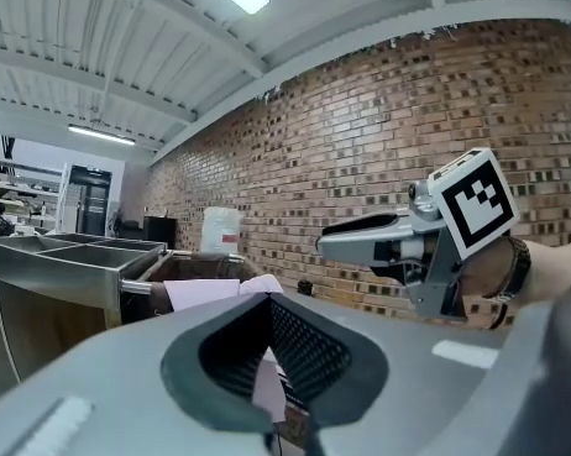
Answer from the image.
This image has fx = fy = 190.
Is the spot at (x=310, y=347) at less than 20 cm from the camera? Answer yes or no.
yes
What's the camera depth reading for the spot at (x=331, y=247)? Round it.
Approximately 17 cm.
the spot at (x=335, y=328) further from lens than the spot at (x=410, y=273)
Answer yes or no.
no
